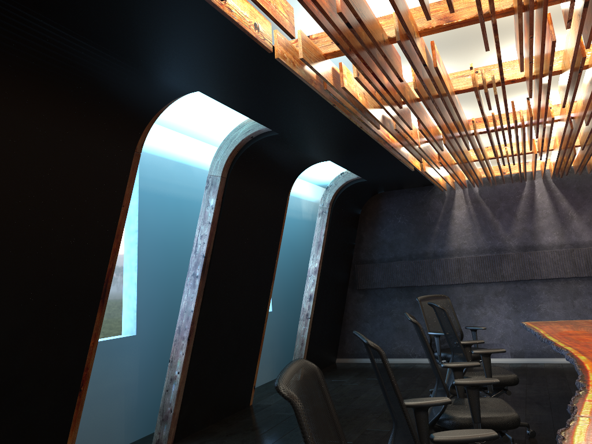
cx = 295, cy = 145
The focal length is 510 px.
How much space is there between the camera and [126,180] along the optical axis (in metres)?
4.17

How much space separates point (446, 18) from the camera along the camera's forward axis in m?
3.36

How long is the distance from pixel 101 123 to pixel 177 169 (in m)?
2.93

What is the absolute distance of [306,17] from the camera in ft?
13.4

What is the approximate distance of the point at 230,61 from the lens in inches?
141

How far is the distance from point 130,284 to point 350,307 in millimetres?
5013

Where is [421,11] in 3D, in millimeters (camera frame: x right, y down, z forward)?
(854, -915, 3444)

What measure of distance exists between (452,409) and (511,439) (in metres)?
1.25

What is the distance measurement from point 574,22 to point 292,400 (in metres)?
2.97

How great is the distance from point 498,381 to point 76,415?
316cm

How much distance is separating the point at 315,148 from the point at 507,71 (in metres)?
2.39

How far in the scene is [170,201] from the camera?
6.49 metres

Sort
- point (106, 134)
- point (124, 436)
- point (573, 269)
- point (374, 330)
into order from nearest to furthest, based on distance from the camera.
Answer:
point (106, 134)
point (124, 436)
point (573, 269)
point (374, 330)

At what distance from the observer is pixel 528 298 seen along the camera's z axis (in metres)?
8.38

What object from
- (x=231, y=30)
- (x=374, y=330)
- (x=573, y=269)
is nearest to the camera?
(x=231, y=30)

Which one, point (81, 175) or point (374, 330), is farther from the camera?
point (374, 330)

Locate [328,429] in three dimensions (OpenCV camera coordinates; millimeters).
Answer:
(113, 982, 1755)

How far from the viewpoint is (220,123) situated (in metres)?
6.62

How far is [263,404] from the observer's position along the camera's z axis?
6567mm

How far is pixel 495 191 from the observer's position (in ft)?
29.3

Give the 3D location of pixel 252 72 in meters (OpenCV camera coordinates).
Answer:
(-0.33, -0.55, 3.79)

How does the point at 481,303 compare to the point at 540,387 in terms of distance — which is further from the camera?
the point at 481,303
